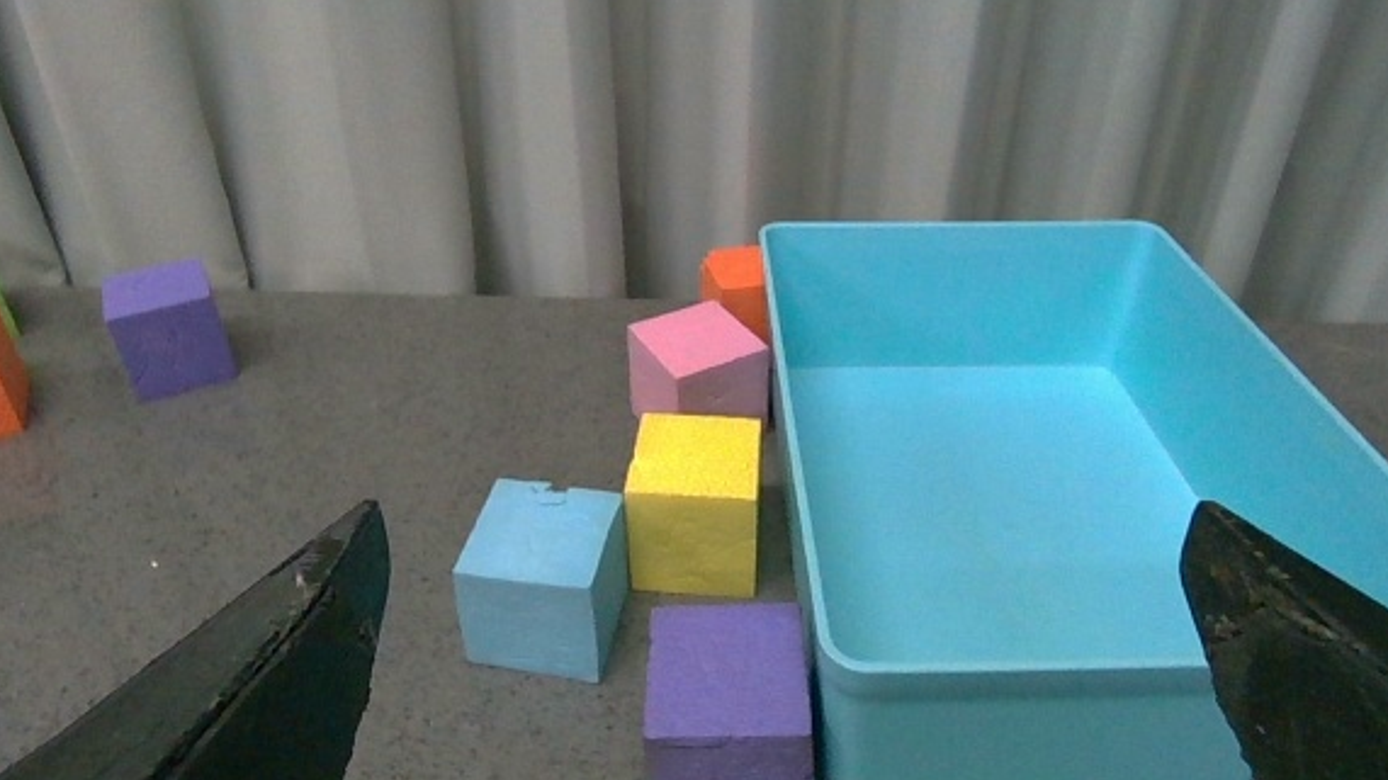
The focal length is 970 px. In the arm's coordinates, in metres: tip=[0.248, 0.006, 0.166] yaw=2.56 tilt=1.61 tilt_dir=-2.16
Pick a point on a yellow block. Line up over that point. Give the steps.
Yellow block: pixel (694, 479)
Going straight down, the gripper lands: below the picture
Error right in the picture: about -0.011 m
Error up in the picture: about 0.275 m
Picture right, in the arm's axes = (cos(yaw), sin(yaw)) = (cos(2.56), sin(2.56)) = (-0.836, 0.549)
Picture up, in the arm's axes = (-sin(yaw), cos(yaw)) = (-0.549, -0.836)
Move = error right * picture right + error up * picture up = -0.011 * (-0.836, 0.549) + 0.275 * (-0.549, -0.836) = (-0.142, -0.236) m
New position = tip + move = (0.248, 0.006) + (-0.142, -0.236) = (0.106, -0.230) m
Length of the move = sqrt((-0.142)^2 + (-0.236)^2) = 0.275 m
Already lined up (within 0.02 m)? 0.275 >= 0.02, so no
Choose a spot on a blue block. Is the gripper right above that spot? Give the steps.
Blue block: pixel (543, 579)
Going straight down, the gripper lands: below the picture
Error right in the picture: about -0.074 m
Error up in the picture: about 0.223 m
Picture right, in the arm's axes = (cos(yaw), sin(yaw)) = (cos(2.56), sin(2.56)) = (-0.836, 0.549)
Picture up, in the arm's axes = (-sin(yaw), cos(yaw)) = (-0.549, -0.836)
Move = error right * picture right + error up * picture up = -0.074 * (-0.836, 0.549) + 0.223 * (-0.549, -0.836) = (-0.061, -0.227) m
New position = tip + move = (0.248, 0.006) + (-0.061, -0.227) = (0.187, -0.221) m
Length of the move = sqrt((-0.061)^2 + (-0.227)^2) = 0.235 m
Lined up (within 0.02 m)? 0.235 >= 0.02, so no
